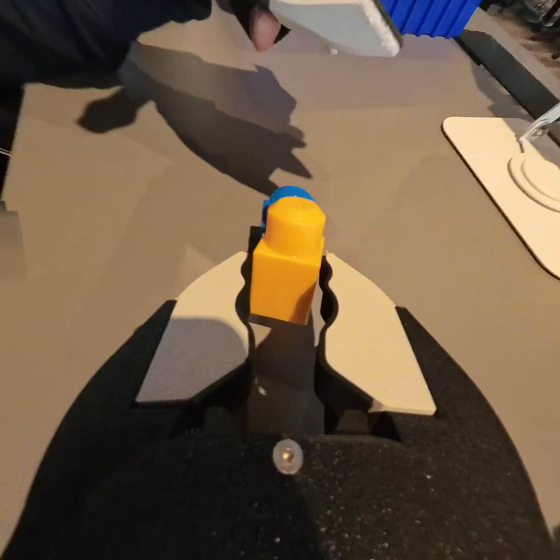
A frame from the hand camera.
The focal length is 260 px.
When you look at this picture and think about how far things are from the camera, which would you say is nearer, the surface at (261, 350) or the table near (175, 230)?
The surface at (261, 350)
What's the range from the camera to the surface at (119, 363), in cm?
7.2 centimetres
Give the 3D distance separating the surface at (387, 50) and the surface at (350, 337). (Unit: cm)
11.5 centimetres
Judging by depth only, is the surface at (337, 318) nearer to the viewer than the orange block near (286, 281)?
Yes
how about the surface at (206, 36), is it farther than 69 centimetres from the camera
No
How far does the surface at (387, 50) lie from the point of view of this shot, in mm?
103 millimetres
